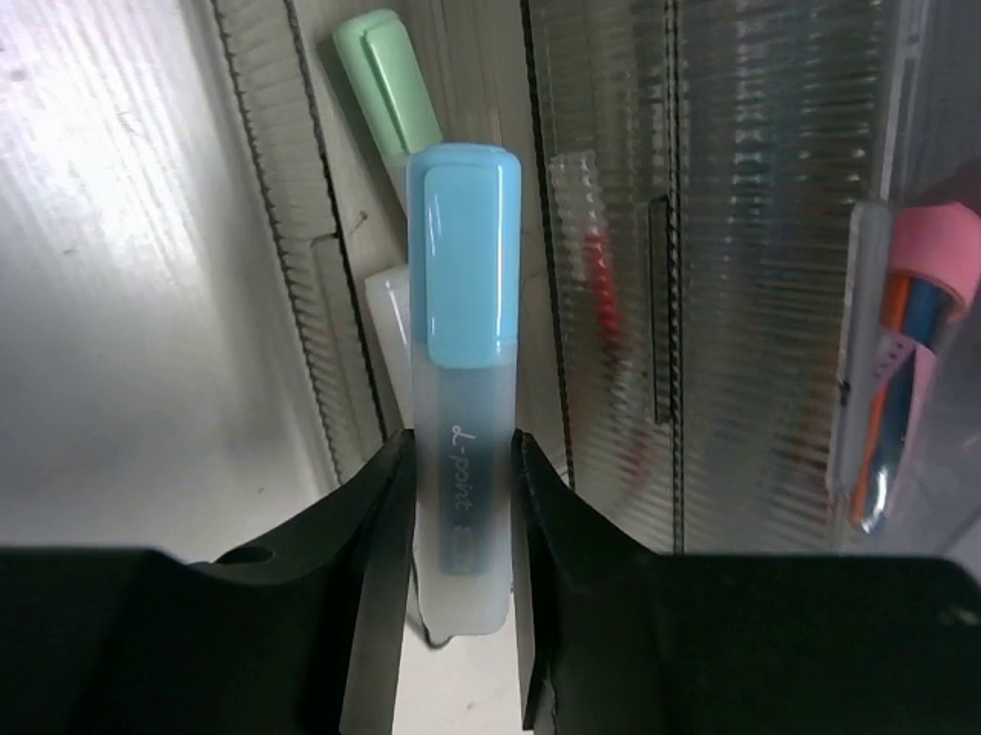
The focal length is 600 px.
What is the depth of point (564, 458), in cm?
23.7
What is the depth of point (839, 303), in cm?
13.2
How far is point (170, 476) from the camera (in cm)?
19.8
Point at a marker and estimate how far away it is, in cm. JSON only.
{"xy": [465, 187], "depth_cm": 12.1}
